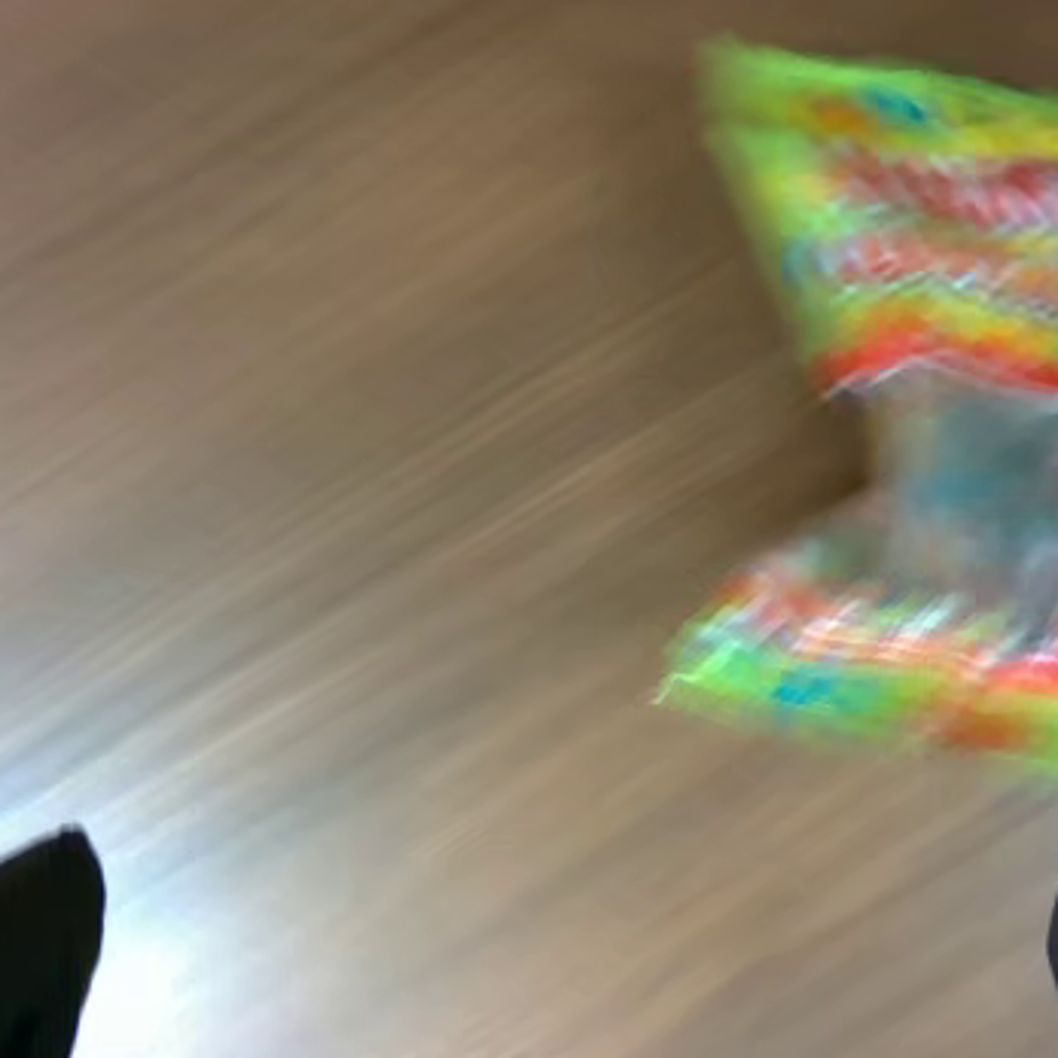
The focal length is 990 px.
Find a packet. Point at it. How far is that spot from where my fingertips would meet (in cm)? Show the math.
Where the fingertips would meet: at (574, 887), depth ≈ 9.5 cm
Packet: at (1029, 242), depth ≈ 24.6 cm
Forward = object depth − fingertip depth = 24.6 − 9.5 = 15.1 cm
Right of the fingertips ≈ 11.3 cm
Down from the fingertips ≈ -10.5 cm
Distance = √(forward² + right² + down²) = √(15.1² + 11.3² + (-10.5)²) = 21.6 cm
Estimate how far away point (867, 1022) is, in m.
0.266
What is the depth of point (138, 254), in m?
0.289
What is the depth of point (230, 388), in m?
0.286
